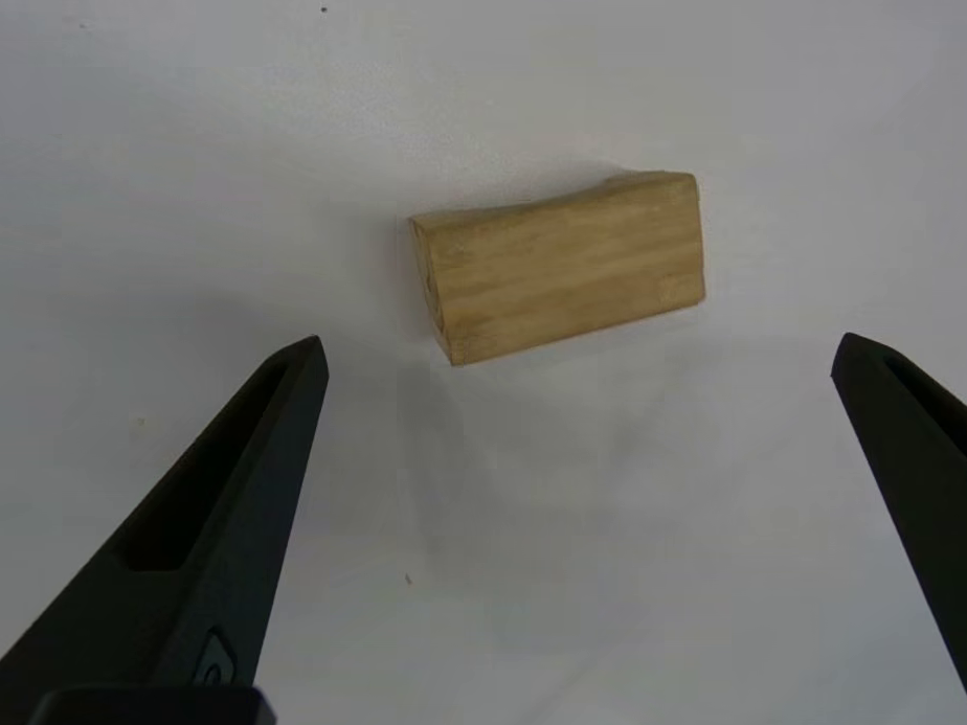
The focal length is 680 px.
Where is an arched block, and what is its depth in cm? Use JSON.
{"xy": [561, 268], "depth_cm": 14.0}
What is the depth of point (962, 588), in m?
0.086
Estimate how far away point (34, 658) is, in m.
0.063
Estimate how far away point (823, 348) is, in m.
0.201
